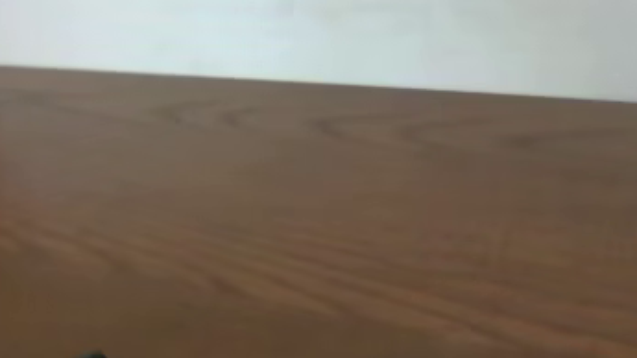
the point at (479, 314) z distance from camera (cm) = 33.3
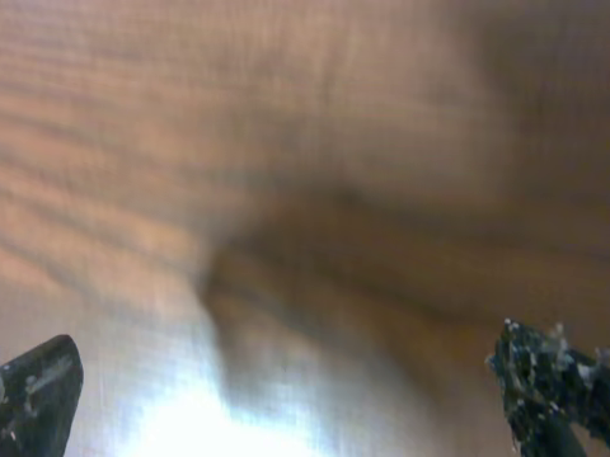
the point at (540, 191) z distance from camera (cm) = 13.3
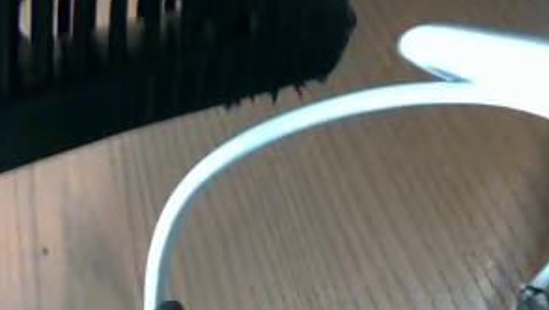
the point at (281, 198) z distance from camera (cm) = 17.7
